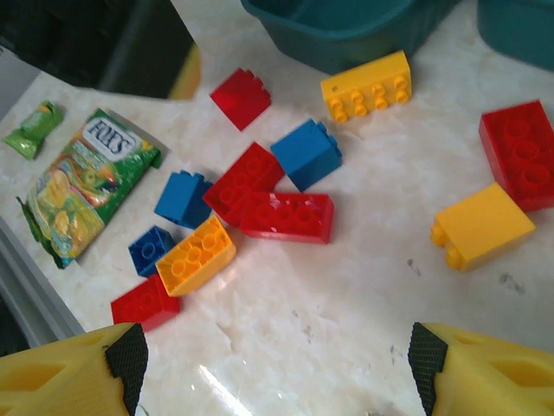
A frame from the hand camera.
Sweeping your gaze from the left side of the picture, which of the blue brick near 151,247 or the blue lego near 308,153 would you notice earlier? the blue brick
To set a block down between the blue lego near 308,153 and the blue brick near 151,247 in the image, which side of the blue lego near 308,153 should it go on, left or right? left
